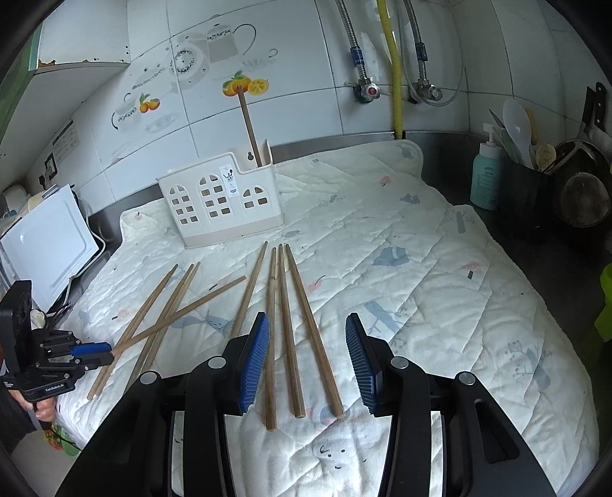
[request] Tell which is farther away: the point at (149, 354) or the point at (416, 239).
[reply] point at (416, 239)
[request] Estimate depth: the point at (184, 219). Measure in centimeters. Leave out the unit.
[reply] 36.5
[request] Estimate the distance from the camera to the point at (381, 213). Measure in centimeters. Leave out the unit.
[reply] 36.7
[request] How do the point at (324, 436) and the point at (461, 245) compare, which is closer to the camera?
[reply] point at (324, 436)
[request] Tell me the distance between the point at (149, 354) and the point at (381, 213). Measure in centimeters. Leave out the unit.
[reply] 38.6
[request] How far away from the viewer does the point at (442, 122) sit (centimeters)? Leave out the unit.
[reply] 40.9
